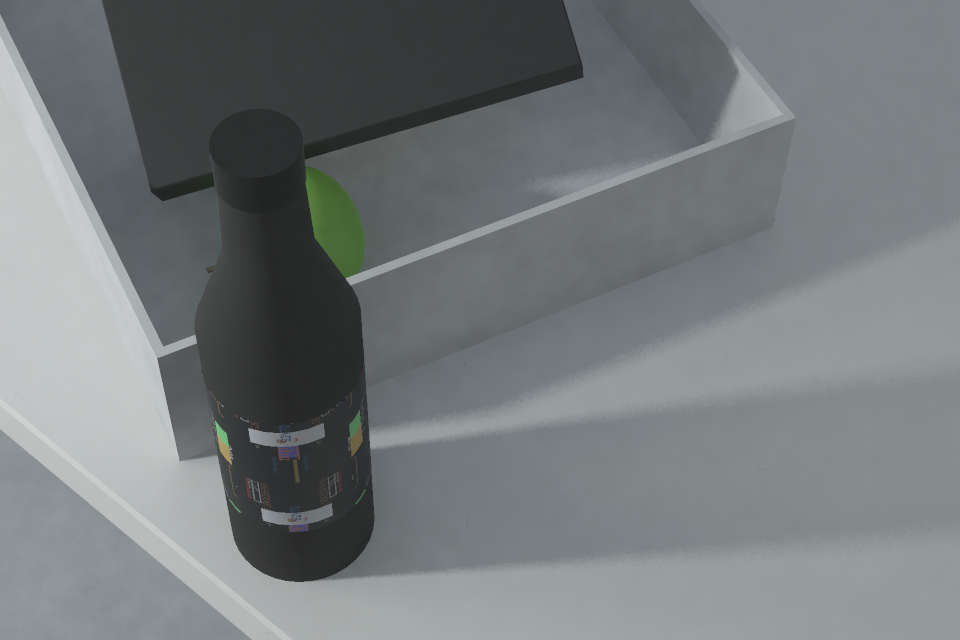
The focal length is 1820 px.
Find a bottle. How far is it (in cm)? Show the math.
Position in the image: (283, 363)
Opposite edges: (198, 351), (362, 339)
Span in pixels = √((362 - 198)² + (351 - 339)²) = 164 px
Physical span ≈ 5.8 cm
Depth = focal length · physical span / span in pixels = 1820 · 5.8 / 164 = 64.4 cm
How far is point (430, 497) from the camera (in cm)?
77.2
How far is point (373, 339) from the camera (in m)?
0.782
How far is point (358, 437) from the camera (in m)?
0.693
